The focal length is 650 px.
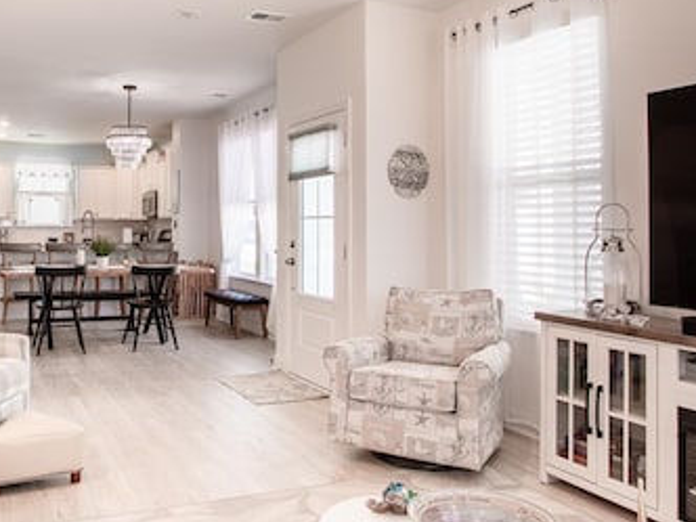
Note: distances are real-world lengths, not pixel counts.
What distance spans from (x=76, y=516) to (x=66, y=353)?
147 inches

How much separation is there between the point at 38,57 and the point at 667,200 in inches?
196

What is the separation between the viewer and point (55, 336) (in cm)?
676

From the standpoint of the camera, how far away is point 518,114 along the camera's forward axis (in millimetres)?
4071

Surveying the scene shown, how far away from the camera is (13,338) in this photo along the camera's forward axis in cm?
338

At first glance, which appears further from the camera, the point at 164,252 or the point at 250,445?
the point at 164,252

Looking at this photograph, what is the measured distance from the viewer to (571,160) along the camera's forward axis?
150 inches

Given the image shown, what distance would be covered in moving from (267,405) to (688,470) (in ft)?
8.15

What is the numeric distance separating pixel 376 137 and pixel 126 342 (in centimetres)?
360

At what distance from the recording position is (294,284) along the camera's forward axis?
17.5ft

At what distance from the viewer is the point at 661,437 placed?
276 cm

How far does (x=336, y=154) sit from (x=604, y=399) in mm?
2479

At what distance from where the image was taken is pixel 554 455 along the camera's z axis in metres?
3.22

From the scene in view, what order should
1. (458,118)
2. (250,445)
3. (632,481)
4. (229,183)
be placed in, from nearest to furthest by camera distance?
(632,481), (250,445), (458,118), (229,183)

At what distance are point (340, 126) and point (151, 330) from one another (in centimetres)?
400

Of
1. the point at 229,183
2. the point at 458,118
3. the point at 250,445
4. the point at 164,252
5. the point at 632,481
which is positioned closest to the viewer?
the point at 632,481

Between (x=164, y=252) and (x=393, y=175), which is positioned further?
(x=164, y=252)

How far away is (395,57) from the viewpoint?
458cm

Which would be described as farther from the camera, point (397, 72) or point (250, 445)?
point (397, 72)

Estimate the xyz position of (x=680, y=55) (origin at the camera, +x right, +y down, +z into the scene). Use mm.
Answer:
(1515, -959, 3385)

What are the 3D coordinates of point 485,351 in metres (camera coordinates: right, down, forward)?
(0.66, 0.45, 3.44)

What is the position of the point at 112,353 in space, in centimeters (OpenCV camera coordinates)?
(-226, 89, 595)

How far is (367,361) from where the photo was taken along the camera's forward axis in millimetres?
3526
